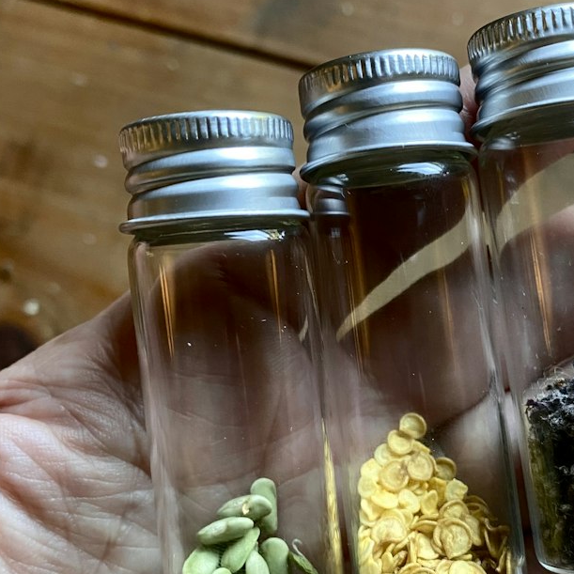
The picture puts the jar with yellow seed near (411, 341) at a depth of 0.187 m.
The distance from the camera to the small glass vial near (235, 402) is 0.185 m.
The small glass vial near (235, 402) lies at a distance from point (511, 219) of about 0.042 m.
